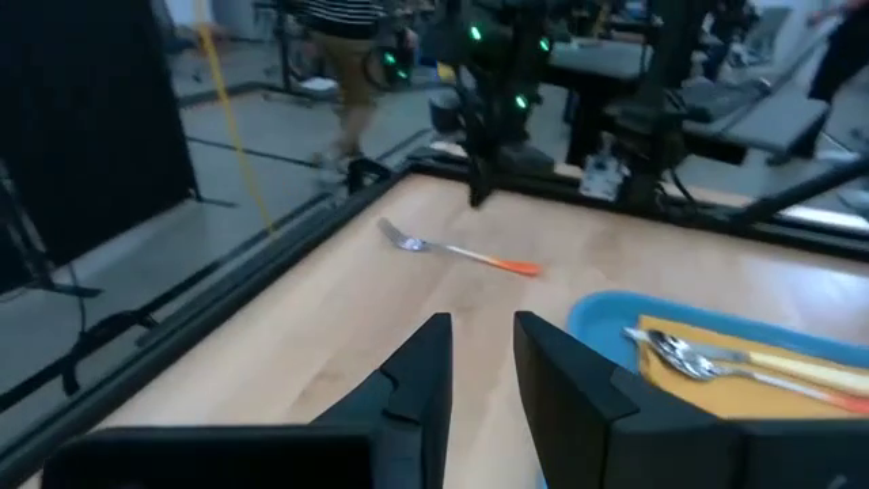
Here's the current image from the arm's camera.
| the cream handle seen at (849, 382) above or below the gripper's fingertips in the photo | below |
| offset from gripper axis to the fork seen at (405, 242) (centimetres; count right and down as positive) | [-5.3, 12.6] |
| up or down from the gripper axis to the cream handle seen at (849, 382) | down |
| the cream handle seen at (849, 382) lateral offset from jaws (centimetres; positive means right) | 33.6 |
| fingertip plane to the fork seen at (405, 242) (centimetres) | 42.8 |
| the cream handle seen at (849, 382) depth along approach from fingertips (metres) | 0.212 |
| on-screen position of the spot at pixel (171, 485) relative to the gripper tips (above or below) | below |
